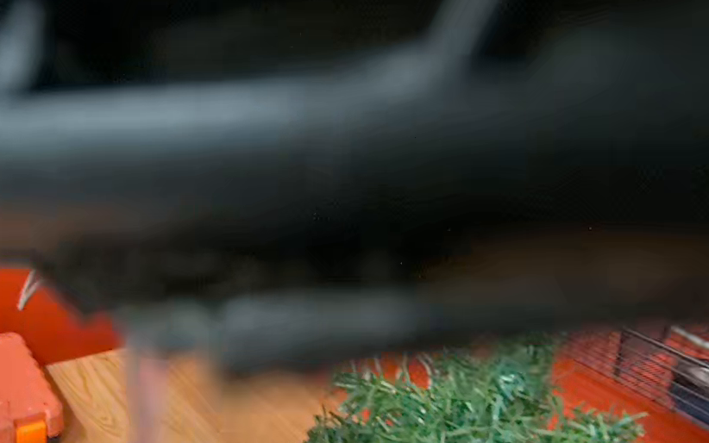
Query: What depth does the camera see the spot at pixel (128, 420) at (inches)? Leave out the unit.
Result: 27.4
Query: Which is further off, the spot at pixel (108, 406) or the spot at pixel (362, 440)?
Result: spot at pixel (108, 406)
Query: Range to the spot at pixel (18, 327) (inches)? Leave out the unit.
Result: 29.6
